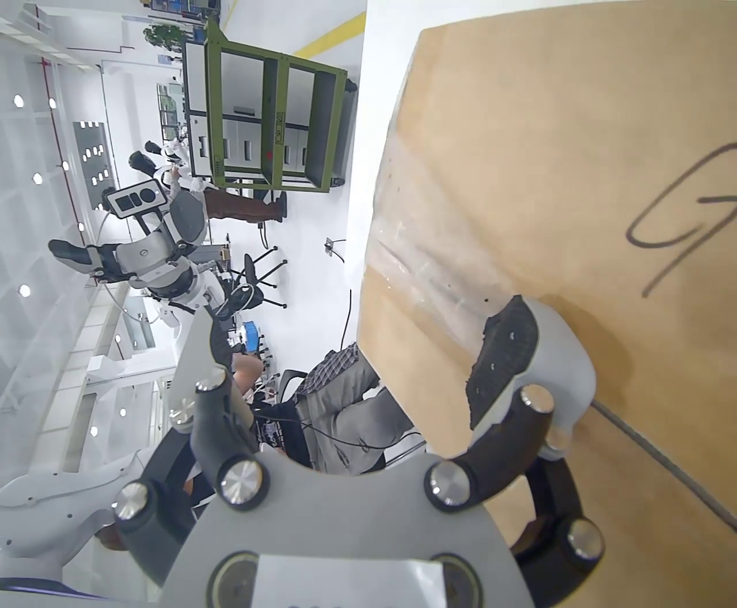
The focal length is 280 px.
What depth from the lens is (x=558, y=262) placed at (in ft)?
0.317

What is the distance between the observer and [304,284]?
2.654 meters

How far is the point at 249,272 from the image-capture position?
3.172 meters

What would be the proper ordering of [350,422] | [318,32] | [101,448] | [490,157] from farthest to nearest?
1. [101,448]
2. [318,32]
3. [350,422]
4. [490,157]

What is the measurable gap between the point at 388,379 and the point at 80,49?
7229mm

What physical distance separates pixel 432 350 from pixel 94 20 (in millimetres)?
7135

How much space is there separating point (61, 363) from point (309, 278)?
187.97 inches

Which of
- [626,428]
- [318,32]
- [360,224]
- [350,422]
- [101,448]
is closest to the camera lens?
[626,428]

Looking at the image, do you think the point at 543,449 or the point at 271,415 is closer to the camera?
the point at 543,449

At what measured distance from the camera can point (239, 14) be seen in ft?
10.545

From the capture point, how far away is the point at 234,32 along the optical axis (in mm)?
3449

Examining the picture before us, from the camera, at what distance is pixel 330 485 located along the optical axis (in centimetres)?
5.9

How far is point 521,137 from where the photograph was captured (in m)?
0.100

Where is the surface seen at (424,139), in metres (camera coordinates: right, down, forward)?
(0.035, -0.082, 0.143)

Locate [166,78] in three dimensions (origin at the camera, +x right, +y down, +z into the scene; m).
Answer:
(-3.306, -3.733, 4.457)

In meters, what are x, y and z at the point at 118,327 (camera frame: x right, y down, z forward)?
(-4.528, 0.633, 5.043)

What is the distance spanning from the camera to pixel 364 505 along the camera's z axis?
55 mm

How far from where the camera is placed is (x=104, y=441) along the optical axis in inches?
161.28

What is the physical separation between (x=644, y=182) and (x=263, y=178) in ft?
6.203

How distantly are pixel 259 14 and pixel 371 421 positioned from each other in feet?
12.810

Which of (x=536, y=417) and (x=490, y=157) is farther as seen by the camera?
(x=490, y=157)

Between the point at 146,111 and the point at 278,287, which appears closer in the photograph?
the point at 278,287
